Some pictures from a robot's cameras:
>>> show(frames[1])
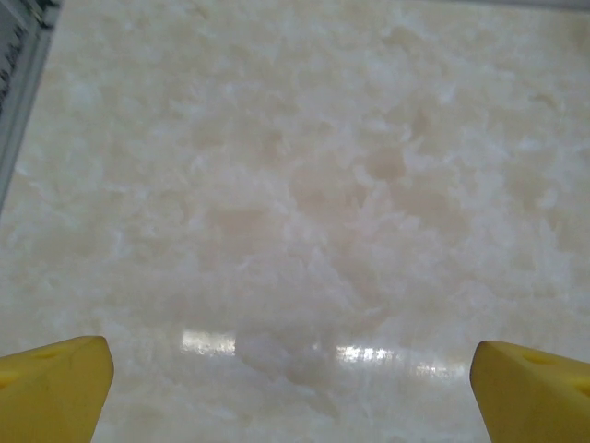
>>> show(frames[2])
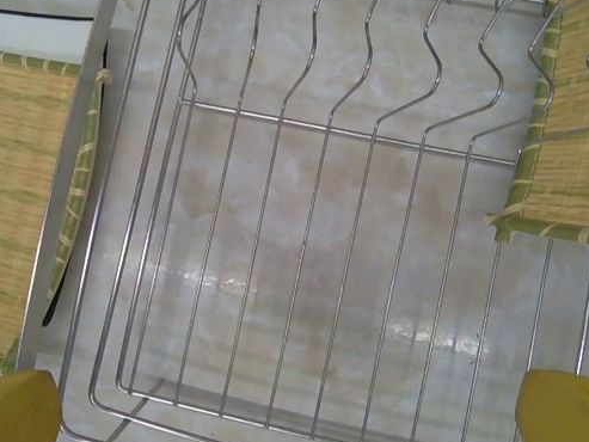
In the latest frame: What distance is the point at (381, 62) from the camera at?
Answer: Maybe 33.0 cm.
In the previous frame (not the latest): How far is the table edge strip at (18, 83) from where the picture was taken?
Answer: Approximately 37.6 cm.
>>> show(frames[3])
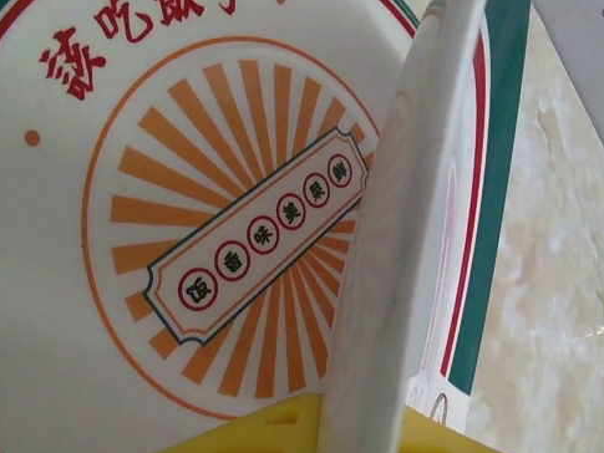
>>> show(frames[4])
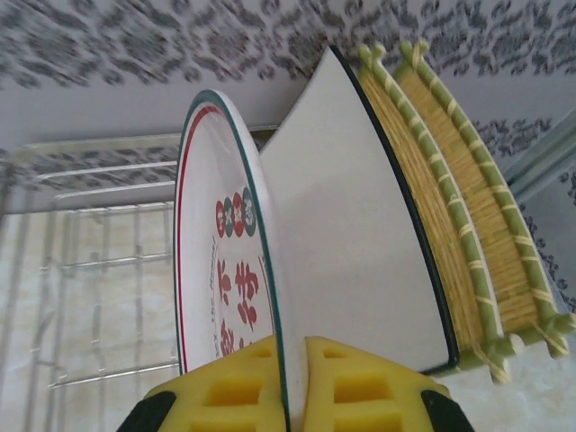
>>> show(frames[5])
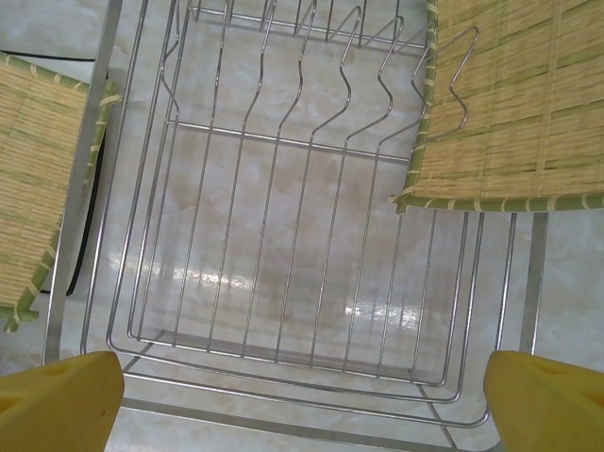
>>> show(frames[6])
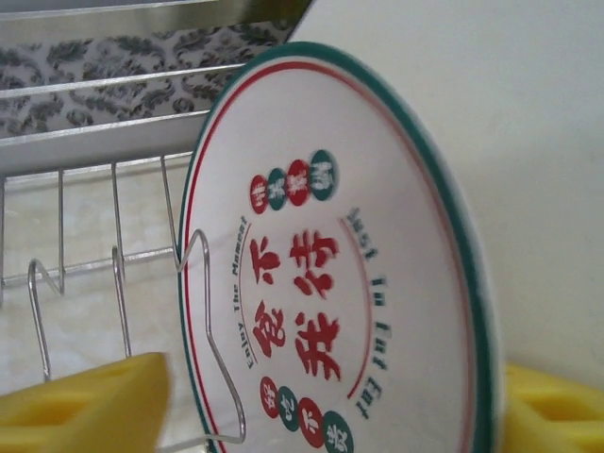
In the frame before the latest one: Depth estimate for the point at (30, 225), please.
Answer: It's 32.7 cm away.
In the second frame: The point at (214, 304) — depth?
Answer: 32.7 cm.
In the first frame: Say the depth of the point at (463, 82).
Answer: It's about 36.5 cm away.
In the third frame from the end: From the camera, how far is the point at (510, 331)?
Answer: That's 19.2 cm.
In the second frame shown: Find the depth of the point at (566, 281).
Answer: It's 31.3 cm away.
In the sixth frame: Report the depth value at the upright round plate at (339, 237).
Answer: Looks like 11.6 cm.
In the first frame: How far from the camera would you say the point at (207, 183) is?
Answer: Somewhere near 33.6 cm.
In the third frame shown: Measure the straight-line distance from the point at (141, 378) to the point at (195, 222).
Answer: 4.6 cm or so.
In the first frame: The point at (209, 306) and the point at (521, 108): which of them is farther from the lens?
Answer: The point at (521, 108) sits farther back.
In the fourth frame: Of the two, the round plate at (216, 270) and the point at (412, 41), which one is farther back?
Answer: The point at (412, 41) lies farther out.
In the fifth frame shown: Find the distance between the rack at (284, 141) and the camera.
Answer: 35.4 cm.
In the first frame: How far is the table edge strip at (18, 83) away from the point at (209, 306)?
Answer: They're about 31.3 cm apart.
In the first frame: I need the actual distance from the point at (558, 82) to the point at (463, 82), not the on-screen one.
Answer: My estimate is 9.8 cm.
